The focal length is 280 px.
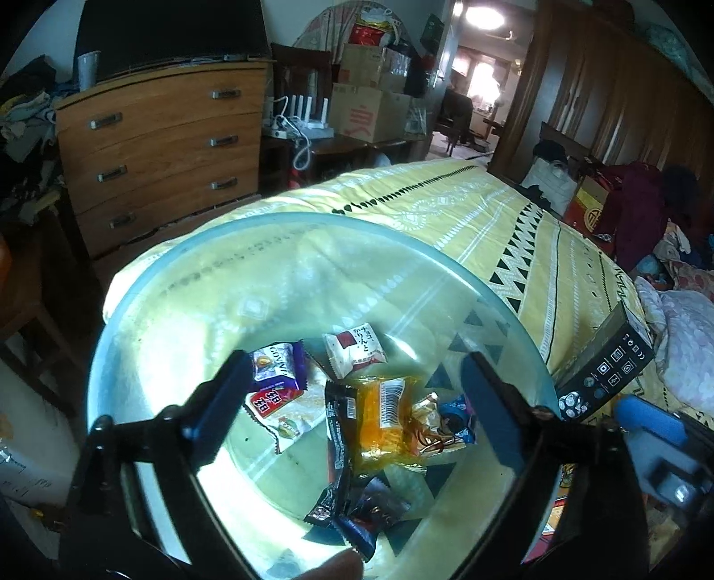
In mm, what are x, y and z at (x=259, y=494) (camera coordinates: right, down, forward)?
(-80, 180, 172)

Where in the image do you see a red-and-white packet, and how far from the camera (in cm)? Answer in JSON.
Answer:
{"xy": [272, 410], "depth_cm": 21.3}

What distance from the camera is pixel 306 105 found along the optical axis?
1.138 metres

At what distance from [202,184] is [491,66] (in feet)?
15.667

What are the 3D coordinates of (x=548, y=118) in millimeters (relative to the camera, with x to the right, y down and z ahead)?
(1392, -1173, 1305)

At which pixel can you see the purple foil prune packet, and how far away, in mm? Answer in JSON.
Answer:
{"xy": [279, 367], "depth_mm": 228}

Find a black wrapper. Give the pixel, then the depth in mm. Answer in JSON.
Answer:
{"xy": [338, 428], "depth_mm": 216}

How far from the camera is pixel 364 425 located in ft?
0.719

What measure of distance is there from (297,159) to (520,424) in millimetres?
1255

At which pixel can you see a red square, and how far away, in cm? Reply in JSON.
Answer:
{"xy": [354, 348], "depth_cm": 28.3}

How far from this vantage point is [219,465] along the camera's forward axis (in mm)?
181

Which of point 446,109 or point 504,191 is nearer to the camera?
point 504,191

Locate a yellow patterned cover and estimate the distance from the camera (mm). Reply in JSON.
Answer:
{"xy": [491, 232], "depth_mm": 638}

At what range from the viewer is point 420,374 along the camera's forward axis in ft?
1.001

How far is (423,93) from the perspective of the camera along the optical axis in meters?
1.655

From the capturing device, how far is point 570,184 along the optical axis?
4.038 ft

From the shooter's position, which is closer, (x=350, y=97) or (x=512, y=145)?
(x=350, y=97)

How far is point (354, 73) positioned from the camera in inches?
48.55

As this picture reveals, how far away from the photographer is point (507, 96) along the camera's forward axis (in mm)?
3131

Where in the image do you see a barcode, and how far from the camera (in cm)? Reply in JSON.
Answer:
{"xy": [388, 415], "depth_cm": 21.7}

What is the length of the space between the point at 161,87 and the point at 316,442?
97.1 centimetres

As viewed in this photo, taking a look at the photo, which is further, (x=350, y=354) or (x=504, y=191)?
(x=504, y=191)

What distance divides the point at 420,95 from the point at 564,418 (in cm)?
212.0
